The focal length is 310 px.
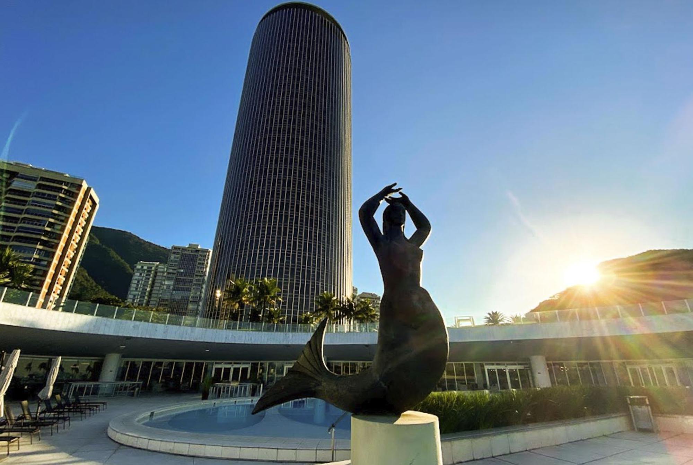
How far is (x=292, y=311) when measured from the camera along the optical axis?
72.5 meters

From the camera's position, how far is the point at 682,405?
42.0ft

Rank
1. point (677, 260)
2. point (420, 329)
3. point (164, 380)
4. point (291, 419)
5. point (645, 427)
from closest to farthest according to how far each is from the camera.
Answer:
point (420, 329), point (645, 427), point (291, 419), point (164, 380), point (677, 260)

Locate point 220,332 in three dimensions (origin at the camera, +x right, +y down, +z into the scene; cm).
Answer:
(-980, 780, 2412)

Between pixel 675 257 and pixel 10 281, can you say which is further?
pixel 675 257

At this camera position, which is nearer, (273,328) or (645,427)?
(645,427)

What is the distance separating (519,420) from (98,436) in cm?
1480

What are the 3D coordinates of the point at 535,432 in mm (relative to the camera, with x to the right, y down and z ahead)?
(5698, 6038, 9359)

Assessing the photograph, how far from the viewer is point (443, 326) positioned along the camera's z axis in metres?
4.60

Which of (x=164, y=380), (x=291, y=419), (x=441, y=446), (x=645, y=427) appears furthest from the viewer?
(x=164, y=380)

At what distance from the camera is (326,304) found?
4481 cm

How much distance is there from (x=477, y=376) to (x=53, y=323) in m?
35.4

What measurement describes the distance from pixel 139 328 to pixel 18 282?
102ft

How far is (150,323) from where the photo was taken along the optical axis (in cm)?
2097

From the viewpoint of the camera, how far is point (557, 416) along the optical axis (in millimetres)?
11188

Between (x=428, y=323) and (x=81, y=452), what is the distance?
11217 millimetres

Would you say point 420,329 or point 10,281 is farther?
point 10,281

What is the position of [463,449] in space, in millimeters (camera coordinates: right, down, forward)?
(2979, 5542, 7918)

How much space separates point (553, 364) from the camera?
32.0m

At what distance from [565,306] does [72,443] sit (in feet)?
252

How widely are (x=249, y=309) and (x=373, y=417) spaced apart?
73763 millimetres

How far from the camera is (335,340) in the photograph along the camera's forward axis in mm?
25891

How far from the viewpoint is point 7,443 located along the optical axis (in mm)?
9539
